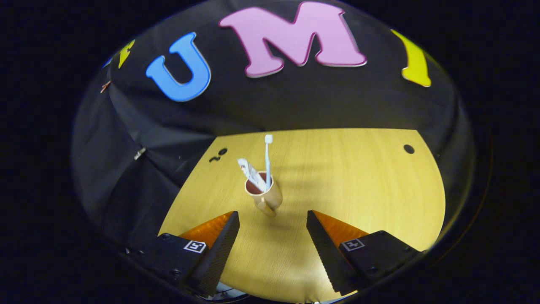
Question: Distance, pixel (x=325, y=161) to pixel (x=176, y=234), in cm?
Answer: 70.6 cm

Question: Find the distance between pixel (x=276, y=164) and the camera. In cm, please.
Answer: 51.0 cm

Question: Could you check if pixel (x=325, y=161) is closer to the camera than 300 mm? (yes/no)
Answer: no

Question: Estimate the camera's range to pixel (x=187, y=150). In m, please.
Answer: 0.775 m

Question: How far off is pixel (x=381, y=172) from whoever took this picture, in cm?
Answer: 33.0 cm

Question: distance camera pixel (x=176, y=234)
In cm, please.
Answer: 37.9 cm

